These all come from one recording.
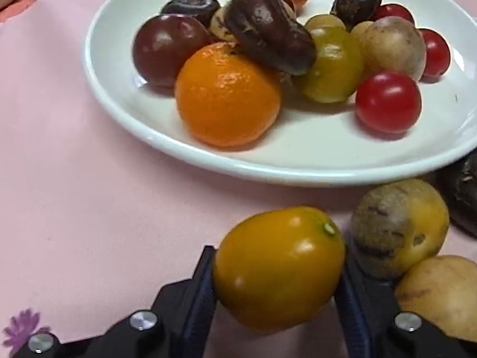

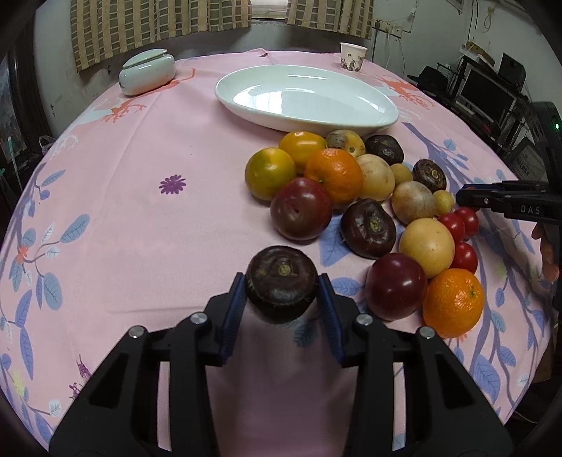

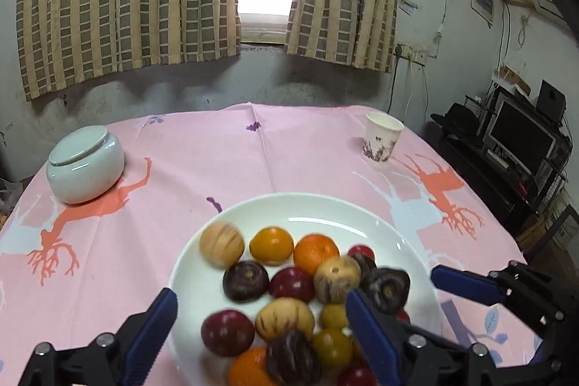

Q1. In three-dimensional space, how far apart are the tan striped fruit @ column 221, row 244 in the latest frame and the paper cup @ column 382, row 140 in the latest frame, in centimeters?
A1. 32.7 cm

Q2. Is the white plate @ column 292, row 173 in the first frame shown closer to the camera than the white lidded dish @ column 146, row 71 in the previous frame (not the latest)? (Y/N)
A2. Y

